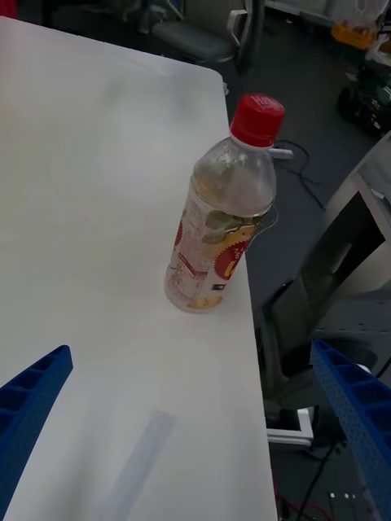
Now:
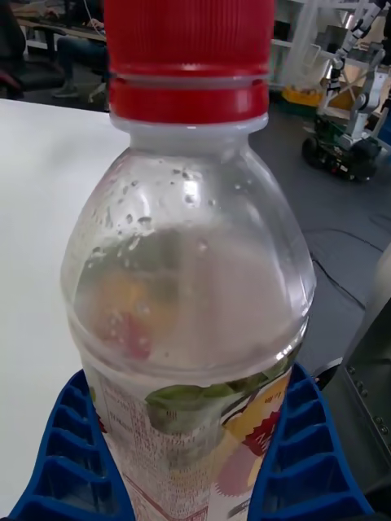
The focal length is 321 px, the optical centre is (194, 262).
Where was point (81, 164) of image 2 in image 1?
[130, 103]
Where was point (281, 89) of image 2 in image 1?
[331, 25]
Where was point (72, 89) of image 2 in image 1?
[106, 3]
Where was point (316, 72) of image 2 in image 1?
[374, 8]
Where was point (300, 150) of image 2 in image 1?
[337, 99]
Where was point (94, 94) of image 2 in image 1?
[128, 12]
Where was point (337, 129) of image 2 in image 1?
[381, 80]
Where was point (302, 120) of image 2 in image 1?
[347, 64]
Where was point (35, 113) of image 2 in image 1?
[90, 49]
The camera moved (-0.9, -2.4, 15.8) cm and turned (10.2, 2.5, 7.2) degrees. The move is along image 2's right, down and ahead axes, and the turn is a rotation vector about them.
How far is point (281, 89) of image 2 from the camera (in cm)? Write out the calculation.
Match in image 1: (331, 25)
Lens distortion: small
With the camera's turn undone = (331, 25) rotated by (-10.2, -2.5, -7.2) degrees = (278, 94)
Parallax in y = 94 - 89 = 5 px, too small to triangulate
Depth ≈ 466.7 cm
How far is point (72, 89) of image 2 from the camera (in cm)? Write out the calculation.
Match in image 1: (106, 3)
Lens distortion: small
With the camera's turn undone = (106, 3) rotated by (-10.2, -2.5, -7.2) degrees = (76, 95)
Parallax in y = 95 - 89 = 6 px, too small to triangulate
Depth ≈ 333.3 cm
